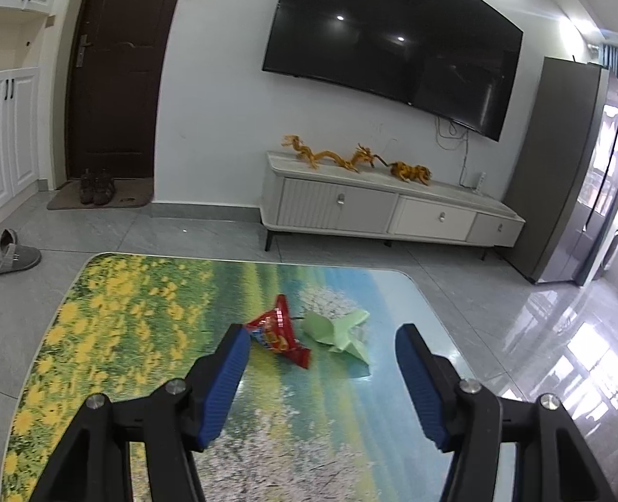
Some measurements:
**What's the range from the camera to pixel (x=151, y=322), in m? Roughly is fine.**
Approx. 0.33 m.

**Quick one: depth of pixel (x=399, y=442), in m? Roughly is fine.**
Approx. 0.25 m.

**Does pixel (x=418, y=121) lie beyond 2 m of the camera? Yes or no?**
No.

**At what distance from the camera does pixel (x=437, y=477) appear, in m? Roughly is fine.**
Approx. 0.21 m.

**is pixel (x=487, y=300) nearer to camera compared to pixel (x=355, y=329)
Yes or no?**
No.

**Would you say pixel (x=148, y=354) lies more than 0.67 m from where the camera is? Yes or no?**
No.

